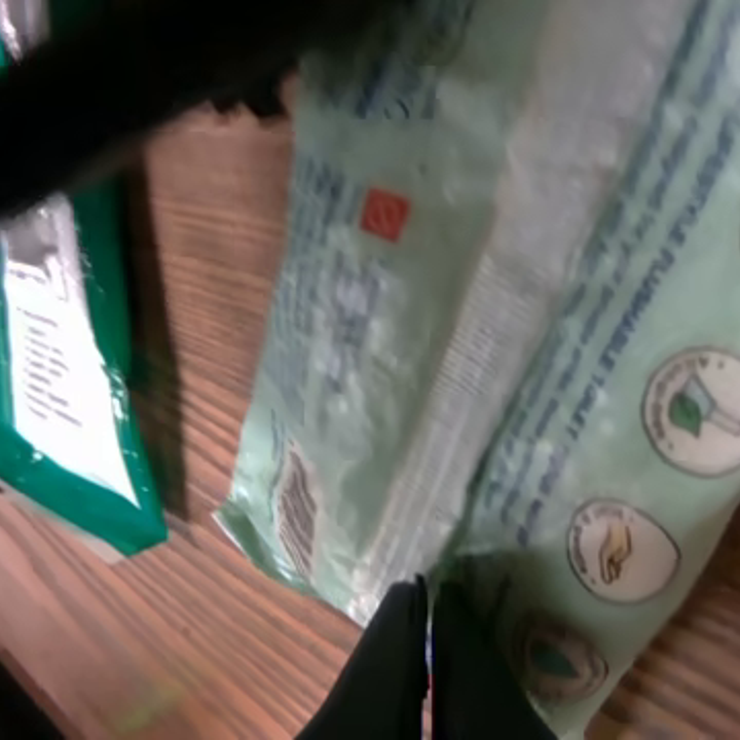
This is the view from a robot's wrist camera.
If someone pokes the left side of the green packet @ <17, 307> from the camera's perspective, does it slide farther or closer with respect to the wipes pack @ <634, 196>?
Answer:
closer
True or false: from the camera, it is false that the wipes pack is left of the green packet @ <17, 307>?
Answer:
true
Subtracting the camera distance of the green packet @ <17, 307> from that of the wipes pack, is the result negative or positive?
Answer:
negative
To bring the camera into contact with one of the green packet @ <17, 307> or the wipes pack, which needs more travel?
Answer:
the green packet
